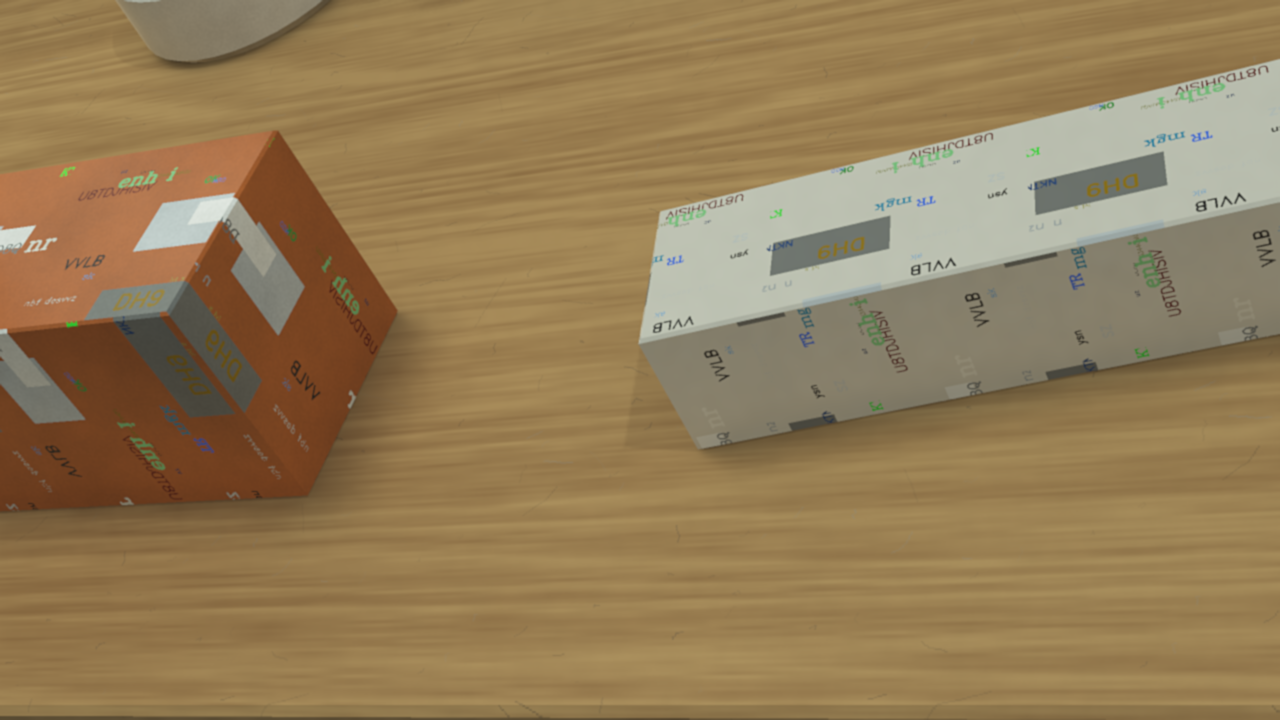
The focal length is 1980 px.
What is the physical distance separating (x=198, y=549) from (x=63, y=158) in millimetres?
244

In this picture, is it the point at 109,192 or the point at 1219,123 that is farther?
the point at 109,192

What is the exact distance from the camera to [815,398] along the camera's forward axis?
1.494 feet

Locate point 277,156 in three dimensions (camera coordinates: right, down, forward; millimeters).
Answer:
(-95, -53, 519)

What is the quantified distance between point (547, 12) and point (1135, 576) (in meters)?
0.32

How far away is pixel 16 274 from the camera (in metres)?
0.52

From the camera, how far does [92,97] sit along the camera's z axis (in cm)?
74.0

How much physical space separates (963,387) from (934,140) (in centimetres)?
9.7

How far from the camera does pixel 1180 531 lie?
1.312 feet

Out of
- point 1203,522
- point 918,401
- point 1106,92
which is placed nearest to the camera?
point 1203,522

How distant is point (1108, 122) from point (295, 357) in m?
0.22

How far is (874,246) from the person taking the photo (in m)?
0.44

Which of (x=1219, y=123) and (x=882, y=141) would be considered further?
(x=882, y=141)

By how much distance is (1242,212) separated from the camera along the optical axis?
403 millimetres

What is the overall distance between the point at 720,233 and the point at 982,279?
0.07m

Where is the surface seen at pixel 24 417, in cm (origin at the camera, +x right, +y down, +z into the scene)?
(-16.5, 1.5, 53.0)

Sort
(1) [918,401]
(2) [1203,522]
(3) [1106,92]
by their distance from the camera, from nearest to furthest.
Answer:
(2) [1203,522] → (1) [918,401] → (3) [1106,92]

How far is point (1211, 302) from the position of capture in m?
0.42

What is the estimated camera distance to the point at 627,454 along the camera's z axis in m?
0.48

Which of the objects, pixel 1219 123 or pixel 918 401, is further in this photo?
pixel 918 401

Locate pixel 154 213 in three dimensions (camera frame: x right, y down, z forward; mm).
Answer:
(-126, -38, 513)

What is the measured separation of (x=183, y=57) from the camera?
2.361 feet

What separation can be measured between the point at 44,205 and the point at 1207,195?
31.0 cm
